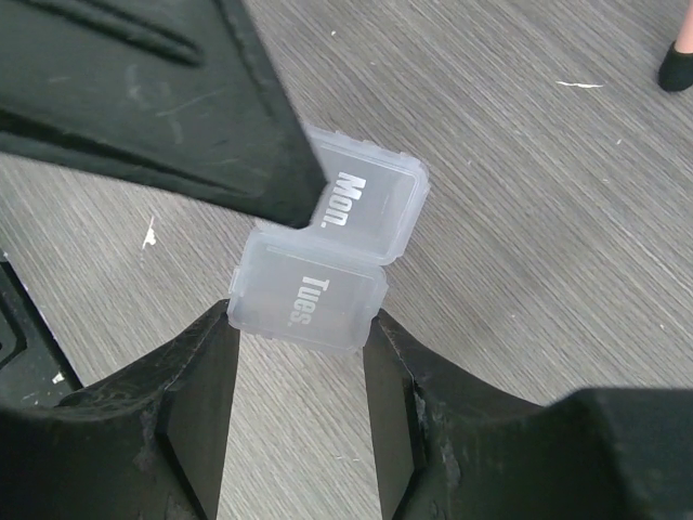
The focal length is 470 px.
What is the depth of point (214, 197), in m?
0.088
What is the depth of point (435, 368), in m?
0.091
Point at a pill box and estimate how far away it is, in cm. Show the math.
Location: (323, 255)
Edges: (286, 341), (367, 142)
Span in the image = √((367 − 286)² + (341 − 142)²) = 215 px
Actual span ≈ 5.6 cm
Distance from the camera = focal length × actual span ÷ span in the image = 470 × 5.6 ÷ 215 = 12.2 cm
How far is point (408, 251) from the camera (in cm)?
29.0
